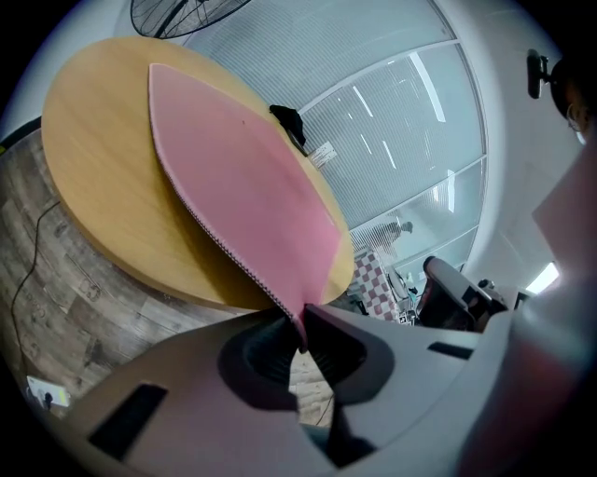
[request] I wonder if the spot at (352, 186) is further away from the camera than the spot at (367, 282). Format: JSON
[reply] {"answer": false}
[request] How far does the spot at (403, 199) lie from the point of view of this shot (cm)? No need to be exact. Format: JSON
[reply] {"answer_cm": 108}
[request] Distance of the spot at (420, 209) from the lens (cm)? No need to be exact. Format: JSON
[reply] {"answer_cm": 112}
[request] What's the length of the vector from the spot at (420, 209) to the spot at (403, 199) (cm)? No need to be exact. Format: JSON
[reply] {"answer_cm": 26}
